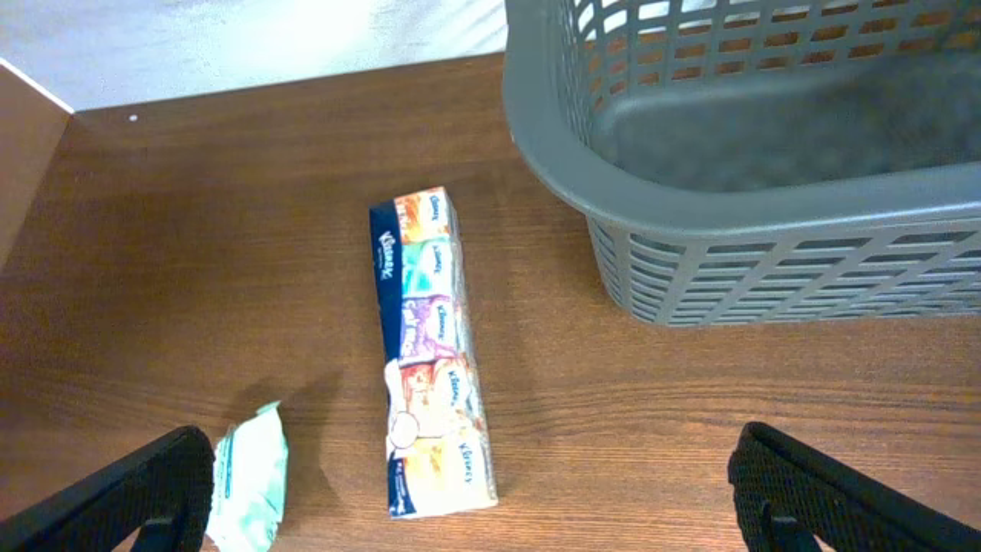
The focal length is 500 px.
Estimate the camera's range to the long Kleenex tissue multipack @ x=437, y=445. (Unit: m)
0.359 meters.

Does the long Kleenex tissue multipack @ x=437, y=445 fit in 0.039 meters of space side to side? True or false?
False.

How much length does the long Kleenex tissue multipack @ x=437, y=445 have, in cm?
26.2 centimeters.

